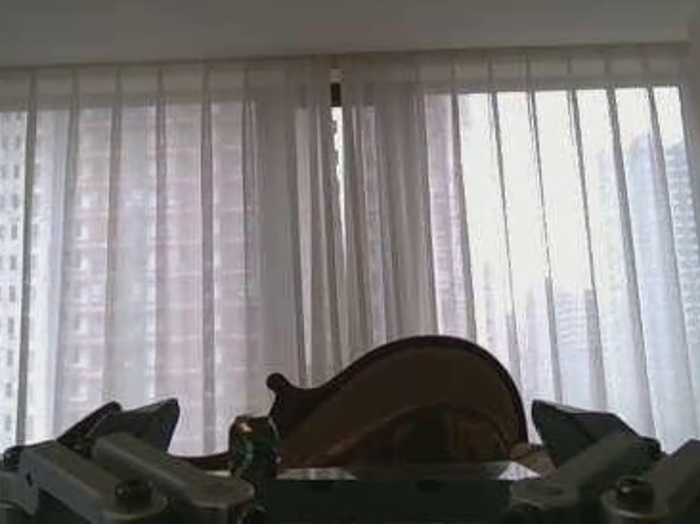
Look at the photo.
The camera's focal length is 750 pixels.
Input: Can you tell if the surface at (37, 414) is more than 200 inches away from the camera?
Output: nope
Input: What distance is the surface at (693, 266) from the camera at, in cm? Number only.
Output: 310.2
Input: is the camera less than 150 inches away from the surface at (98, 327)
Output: yep
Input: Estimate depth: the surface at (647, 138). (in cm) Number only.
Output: 317.5
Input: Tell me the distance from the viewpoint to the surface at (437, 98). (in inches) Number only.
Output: 125.4
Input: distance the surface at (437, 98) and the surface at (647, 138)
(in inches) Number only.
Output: 35.4
